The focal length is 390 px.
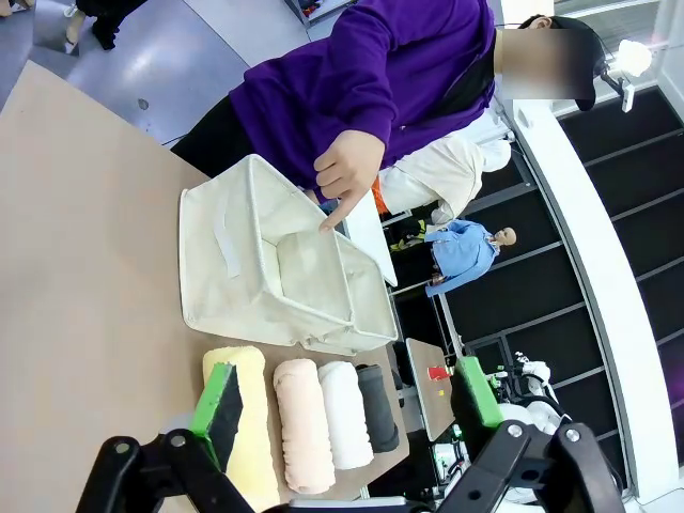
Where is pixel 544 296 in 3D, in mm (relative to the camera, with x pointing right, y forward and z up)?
(2410, 4159, -404)

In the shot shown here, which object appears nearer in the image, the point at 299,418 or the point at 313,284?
the point at 299,418

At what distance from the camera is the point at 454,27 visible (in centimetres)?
68.5

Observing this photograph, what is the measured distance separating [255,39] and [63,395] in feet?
10.97

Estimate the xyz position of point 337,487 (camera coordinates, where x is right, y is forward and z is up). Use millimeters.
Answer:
(-8, 657, -432)

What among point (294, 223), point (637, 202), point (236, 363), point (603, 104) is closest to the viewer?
point (236, 363)

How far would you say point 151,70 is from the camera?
1.76m

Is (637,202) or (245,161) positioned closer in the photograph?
(245,161)

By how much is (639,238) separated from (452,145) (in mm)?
3091

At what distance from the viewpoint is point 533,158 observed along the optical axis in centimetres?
446.1

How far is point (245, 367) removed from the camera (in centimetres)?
45.5

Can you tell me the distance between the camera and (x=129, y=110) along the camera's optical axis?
5.066 ft

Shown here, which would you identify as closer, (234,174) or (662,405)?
(234,174)

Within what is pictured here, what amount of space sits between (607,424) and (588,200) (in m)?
2.65

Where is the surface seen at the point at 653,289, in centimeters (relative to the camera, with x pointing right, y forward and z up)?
(349.4, 332.9, -29.8)

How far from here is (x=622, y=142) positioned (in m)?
3.87

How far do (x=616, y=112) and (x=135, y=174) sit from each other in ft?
18.40

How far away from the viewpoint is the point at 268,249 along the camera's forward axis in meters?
0.74

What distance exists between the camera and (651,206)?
356.5cm

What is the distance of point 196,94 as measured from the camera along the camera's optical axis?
6.977ft

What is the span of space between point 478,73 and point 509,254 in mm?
4140

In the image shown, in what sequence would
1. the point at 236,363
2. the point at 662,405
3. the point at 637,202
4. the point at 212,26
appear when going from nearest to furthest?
the point at 236,363
the point at 212,26
the point at 662,405
the point at 637,202

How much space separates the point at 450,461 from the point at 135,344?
6.687ft
